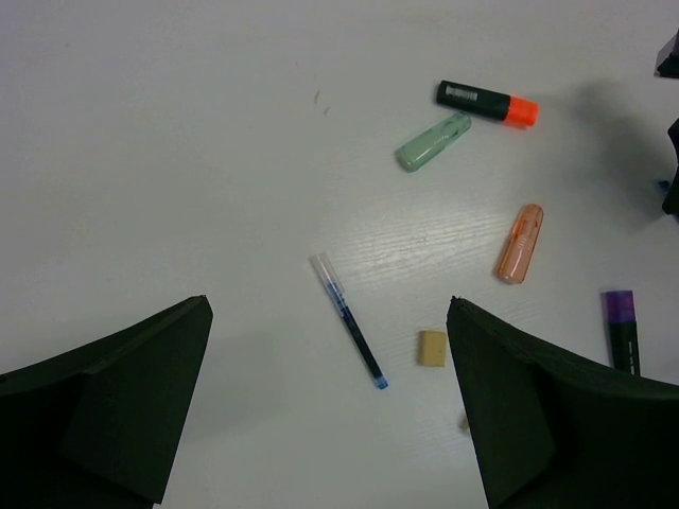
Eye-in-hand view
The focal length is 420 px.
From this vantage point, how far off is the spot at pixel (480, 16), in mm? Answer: 442 mm
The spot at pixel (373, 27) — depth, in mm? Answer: 424 mm
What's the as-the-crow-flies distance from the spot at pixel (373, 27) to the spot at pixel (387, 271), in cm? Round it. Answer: 25 cm
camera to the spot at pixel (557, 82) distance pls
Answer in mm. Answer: 449 mm
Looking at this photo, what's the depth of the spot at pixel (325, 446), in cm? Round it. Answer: 38 cm
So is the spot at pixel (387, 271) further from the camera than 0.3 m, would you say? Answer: Yep
